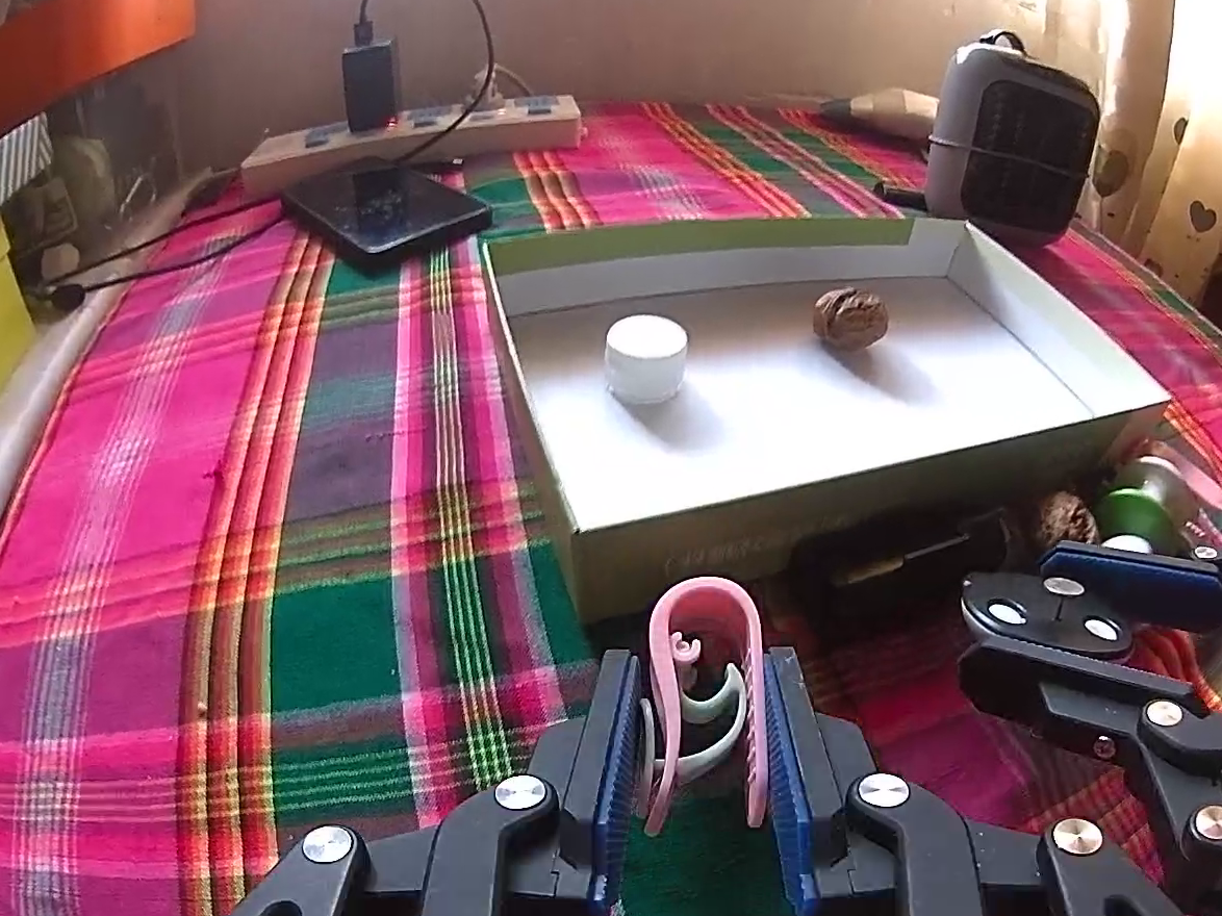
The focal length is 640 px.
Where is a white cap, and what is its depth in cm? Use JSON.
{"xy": [642, 346], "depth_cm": 20.5}
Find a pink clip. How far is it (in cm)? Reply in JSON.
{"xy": [706, 605], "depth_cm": 12.5}
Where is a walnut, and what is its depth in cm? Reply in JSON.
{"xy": [850, 317], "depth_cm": 23.4}
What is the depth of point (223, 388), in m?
0.202
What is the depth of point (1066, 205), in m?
0.351
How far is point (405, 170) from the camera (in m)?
0.332
